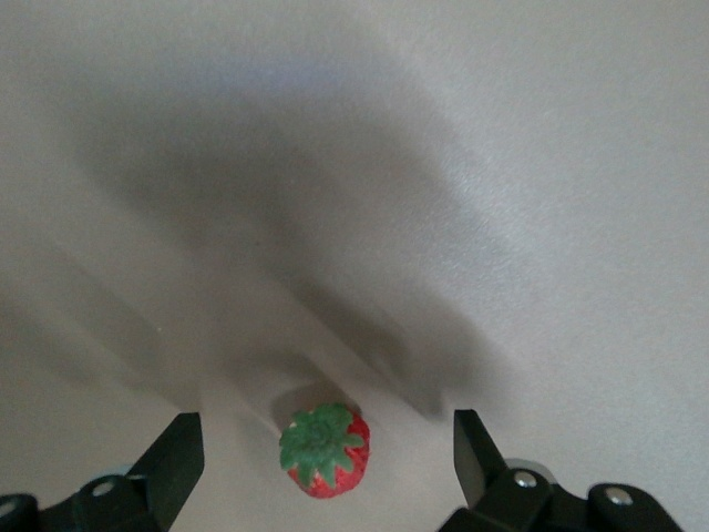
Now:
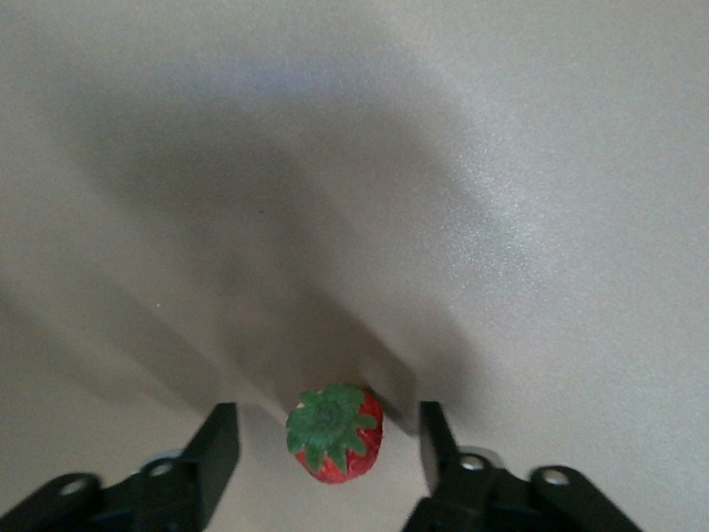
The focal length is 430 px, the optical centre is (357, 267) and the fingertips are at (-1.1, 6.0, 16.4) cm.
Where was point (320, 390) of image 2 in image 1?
[311, 410]
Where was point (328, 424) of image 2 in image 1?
[318, 442]
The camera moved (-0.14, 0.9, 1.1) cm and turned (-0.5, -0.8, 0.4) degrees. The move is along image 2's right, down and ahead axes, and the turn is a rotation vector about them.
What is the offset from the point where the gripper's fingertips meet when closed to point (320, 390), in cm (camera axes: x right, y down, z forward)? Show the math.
In image 1: (311, 410)
Lens distortion: small
Corrected for the turn = (311, 410) rotated by (0.5, 0.8, -0.4) degrees = (318, 406)
Disparity in y = 406 - 390 = 16 px
Pixels from centre = 406 - 267 = 139 px
Depth = (focal length · move down - pixels from centre · move ahead) / disparity = (430 · 0.9 - 139 · 1.1) / 16 = (387 - 152.9) / 16 = 234.1 / 16 = 14.6 cm
Right of the camera = (x - centre x) · depth / focal length = (320 - 357) · 14.6 / 430 = -1.3 cm
Down from the camera = (y - centre y) · depth / focal length = (390 - 267) · 14.6 / 430 = 4.2 cm
From the fingertips = (right, down, depth) - fingertips = (-1.3, 4.2, 14.6) - (-1.1, 6.0, 16.4) = (-0.2, -1.8, -1.8) cm
Between the fingers? no
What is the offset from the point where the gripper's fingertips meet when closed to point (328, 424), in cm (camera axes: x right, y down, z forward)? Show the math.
In image 1: (318, 442)
Lens distortion: small
Corrected for the turn = (318, 442) rotated by (0.5, 0.8, -0.4) degrees = (325, 438)
Disparity in y = 438 - 424 = 14 px
Pixels from centre = 438 - 267 = 171 px
Depth = (focal length · move down - pixels from centre · move ahead) / disparity = (430 · 0.9 - 171 · 1.1) / 14 = (387 - 188.1) / 14 = 198.9 / 14 = 14.2 cm
Right of the camera = (x - centre x) · depth / focal length = (328 - 357) · 14.2 / 430 = -1.0 cm
Down from the camera = (y - centre y) · depth / focal length = (424 - 267) · 14.2 / 430 = 5.2 cm
From the fingertips = (right, down, depth) - fingertips = (-1.0, 5.2, 14.2) - (-1.1, 6.0, 16.4) = (0.1, -0.8, -2.2) cm
Between the fingers? maybe
